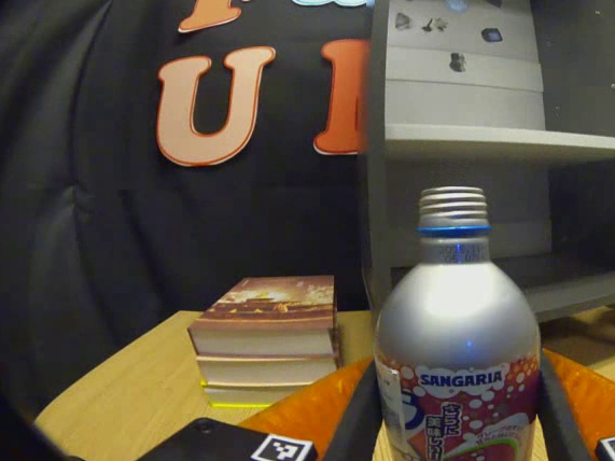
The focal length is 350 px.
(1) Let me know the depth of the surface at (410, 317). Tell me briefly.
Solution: Maybe 104mm.
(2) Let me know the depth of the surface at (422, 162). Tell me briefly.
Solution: Maybe 491mm.
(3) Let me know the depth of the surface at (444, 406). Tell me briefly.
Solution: Maybe 92mm.
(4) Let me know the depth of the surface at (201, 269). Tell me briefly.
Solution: Maybe 792mm.
